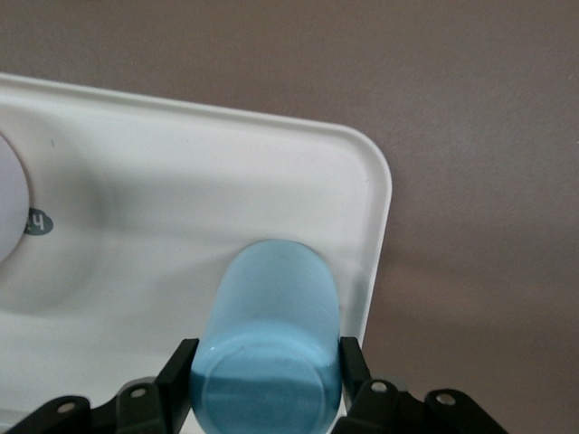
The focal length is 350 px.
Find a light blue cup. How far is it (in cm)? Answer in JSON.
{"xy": [266, 377], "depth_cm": 12.4}
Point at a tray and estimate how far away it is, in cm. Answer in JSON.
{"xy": [154, 189], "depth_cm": 19.7}
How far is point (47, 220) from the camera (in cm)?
19.8
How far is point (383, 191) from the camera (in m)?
0.196
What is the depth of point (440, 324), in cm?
21.1
